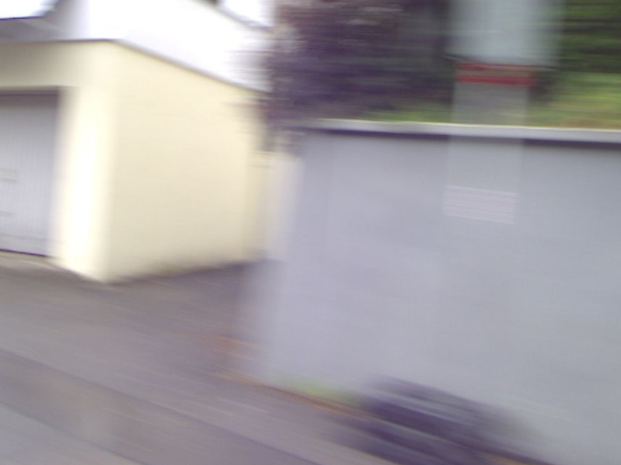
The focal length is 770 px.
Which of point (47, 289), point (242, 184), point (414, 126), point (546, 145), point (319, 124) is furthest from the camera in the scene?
point (242, 184)

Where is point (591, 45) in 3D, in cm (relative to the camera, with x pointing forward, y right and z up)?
(498, 176, 115)

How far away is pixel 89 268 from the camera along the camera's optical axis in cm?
862

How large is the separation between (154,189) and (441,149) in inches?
215

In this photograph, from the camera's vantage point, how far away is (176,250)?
33.0 ft

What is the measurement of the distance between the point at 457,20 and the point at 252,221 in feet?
22.2

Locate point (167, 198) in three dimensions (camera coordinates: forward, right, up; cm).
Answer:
(979, -186, 42)

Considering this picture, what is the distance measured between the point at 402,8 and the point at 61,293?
14.8ft

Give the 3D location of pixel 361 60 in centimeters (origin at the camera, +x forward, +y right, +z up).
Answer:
(528, 34, 114)

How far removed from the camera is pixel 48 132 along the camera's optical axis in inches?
366

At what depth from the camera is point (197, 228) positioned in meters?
10.5

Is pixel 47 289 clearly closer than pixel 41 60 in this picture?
Yes

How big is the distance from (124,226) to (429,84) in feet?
15.1

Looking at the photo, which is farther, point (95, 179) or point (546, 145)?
point (95, 179)

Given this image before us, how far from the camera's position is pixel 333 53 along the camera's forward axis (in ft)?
17.6

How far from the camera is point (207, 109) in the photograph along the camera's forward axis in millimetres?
10535

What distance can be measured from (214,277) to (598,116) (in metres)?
6.35

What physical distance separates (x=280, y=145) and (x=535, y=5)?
210 centimetres

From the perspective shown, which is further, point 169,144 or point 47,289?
point 169,144

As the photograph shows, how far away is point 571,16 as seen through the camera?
4.98 metres

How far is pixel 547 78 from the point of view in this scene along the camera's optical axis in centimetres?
517

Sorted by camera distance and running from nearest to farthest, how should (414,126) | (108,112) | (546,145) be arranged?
(546,145) → (414,126) → (108,112)

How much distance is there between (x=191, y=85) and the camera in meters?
10.1
